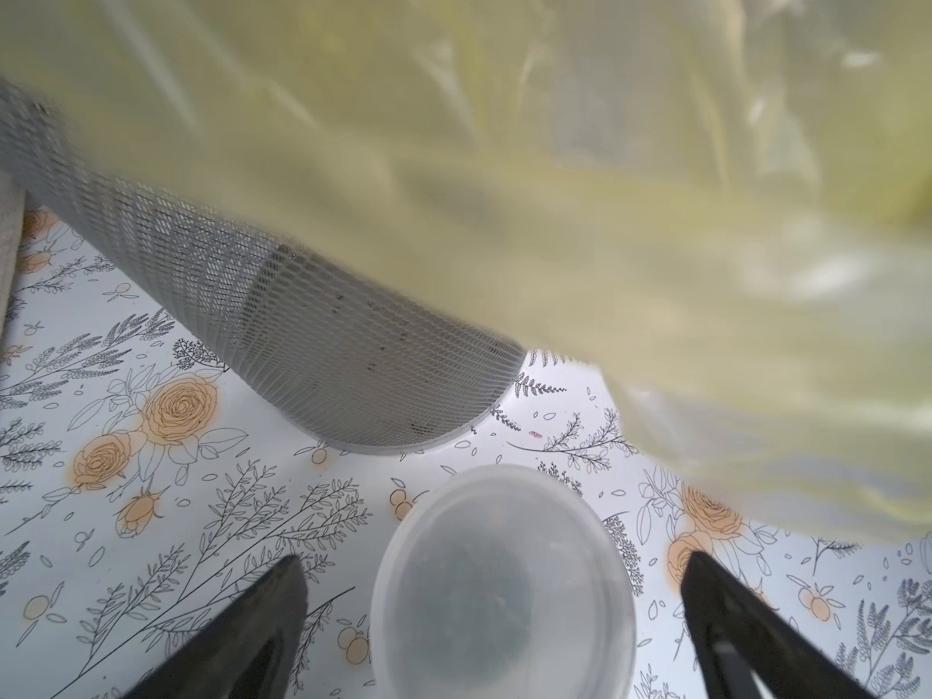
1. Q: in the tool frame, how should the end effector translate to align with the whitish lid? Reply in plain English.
The move is 0.1 inches right and 0.3 inches down.
